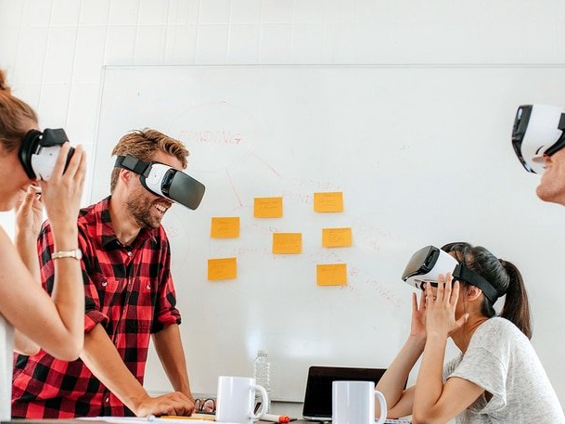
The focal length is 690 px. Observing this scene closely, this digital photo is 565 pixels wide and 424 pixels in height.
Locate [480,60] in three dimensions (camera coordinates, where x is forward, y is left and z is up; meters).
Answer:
(2.86, -0.81, 0.62)

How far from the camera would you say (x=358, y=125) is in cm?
284

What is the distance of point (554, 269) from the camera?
266cm

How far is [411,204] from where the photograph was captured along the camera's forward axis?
2748 mm

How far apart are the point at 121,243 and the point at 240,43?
3.70 feet

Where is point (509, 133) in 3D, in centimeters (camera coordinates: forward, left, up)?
(277, -90, 31)

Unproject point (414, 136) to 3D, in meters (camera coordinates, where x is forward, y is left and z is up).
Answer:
(2.81, -0.53, 0.30)

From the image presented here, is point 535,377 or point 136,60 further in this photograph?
point 136,60

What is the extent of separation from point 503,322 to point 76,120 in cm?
194

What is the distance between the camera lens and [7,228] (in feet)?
9.40

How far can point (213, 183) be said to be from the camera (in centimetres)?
283

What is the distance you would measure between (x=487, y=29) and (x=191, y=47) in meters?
1.25

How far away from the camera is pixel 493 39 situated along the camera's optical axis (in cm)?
288

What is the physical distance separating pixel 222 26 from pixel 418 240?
125 cm

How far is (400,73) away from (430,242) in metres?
0.71

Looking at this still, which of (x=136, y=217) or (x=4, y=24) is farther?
(x=4, y=24)

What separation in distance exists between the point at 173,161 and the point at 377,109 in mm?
894

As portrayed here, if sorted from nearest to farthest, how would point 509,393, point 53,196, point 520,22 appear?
point 53,196
point 509,393
point 520,22

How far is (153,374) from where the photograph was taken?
269 centimetres

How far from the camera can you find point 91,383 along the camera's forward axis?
2.14 meters

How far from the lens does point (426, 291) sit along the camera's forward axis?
2.23 metres

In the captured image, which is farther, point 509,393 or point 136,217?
point 136,217

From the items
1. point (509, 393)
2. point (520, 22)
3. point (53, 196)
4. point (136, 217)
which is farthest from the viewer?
point (520, 22)
